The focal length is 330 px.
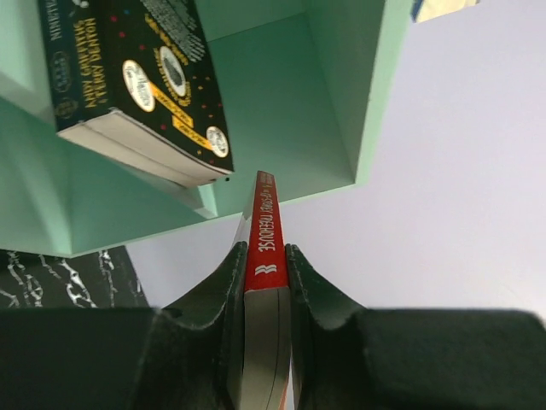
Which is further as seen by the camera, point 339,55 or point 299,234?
point 299,234

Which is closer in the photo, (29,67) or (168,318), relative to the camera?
(168,318)

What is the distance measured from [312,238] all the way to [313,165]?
19.3 centimetres

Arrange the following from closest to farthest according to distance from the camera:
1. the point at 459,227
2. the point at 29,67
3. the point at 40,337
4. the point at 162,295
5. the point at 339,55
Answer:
1. the point at 40,337
2. the point at 29,67
3. the point at 339,55
4. the point at 459,227
5. the point at 162,295

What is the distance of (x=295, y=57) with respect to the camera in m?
0.373

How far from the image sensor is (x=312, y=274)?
0.342ft

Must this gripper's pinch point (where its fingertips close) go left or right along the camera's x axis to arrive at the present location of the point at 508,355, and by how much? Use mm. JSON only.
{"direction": "right", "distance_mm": 24}

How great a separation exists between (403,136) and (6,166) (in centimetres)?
47.1

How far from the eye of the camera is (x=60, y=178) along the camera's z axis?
0.381 m

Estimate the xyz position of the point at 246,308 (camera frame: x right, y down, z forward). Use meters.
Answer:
(-0.009, 0.032, 0.107)

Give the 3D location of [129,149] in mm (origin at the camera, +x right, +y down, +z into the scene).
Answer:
(-72, -29, 164)

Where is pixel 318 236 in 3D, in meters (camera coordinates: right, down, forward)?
(0.068, 0.043, 0.512)

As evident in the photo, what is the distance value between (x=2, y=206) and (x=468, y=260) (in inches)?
23.43

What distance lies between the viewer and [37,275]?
335mm

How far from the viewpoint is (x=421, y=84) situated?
0.451m

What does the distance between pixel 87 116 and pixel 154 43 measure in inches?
2.78

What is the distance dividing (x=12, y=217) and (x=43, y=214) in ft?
0.115

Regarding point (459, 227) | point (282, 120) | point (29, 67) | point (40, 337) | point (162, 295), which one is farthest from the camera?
point (162, 295)

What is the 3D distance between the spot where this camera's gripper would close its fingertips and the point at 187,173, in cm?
10.7

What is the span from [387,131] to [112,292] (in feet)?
1.439

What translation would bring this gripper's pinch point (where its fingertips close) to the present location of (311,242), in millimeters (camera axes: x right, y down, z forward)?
(60, 33, 365)

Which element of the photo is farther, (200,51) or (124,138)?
(200,51)

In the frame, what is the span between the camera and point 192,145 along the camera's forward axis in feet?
0.656

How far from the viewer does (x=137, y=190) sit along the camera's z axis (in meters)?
0.373

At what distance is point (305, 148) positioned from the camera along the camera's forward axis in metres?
0.348

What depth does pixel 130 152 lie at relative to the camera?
0.550ft

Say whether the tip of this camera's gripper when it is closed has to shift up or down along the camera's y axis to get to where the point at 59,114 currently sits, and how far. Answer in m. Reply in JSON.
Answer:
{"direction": "up", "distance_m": 0.059}
